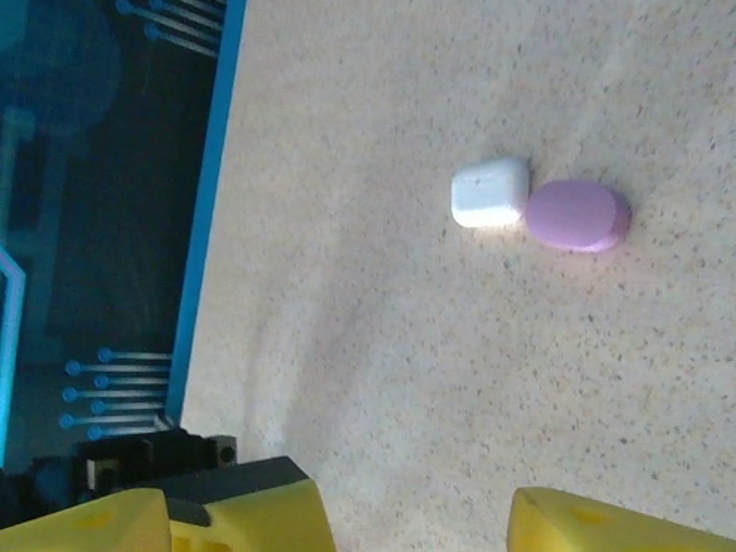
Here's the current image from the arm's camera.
The camera sees point (451, 334) at a depth of 446 mm.
Of point (39, 15) and point (147, 418), the camera is farther from point (147, 418).
Point (32, 416) is farther from the camera than point (118, 452) by 527 mm.
Compared with point (730, 199), point (473, 391) is farther from the lens by 105 mm.
Taking depth into account, point (32, 416) and point (118, 452) are 644 mm apart.
